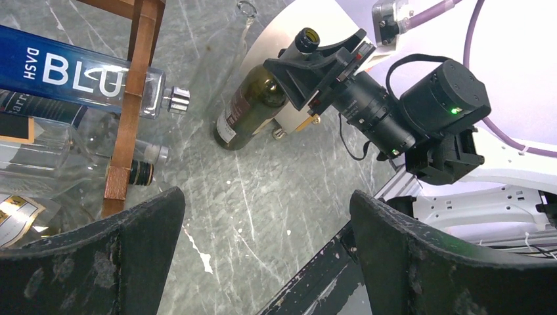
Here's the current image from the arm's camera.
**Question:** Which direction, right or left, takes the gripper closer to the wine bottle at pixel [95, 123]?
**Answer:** left

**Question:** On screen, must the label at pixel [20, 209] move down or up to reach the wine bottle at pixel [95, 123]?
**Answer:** up

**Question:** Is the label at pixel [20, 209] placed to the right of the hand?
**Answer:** Nope

